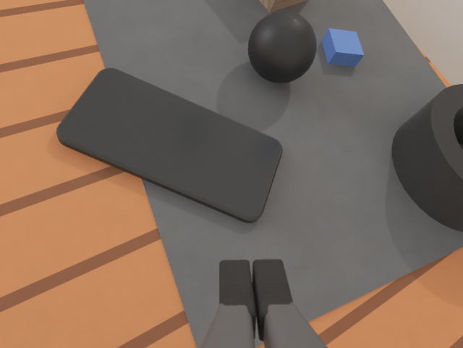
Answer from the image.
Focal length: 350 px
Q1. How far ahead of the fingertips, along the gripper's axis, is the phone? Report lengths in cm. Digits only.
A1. 14.7

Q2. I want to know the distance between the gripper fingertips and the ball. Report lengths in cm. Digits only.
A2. 20.0

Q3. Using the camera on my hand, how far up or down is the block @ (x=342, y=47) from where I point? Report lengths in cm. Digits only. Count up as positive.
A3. 4.8

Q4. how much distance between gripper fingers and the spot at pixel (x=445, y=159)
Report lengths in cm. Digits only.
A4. 20.6

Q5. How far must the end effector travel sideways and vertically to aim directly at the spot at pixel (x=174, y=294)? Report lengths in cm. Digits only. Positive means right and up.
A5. (-3.9, -8.0)

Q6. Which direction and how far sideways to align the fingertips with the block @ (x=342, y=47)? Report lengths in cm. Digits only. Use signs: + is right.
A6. 10.7

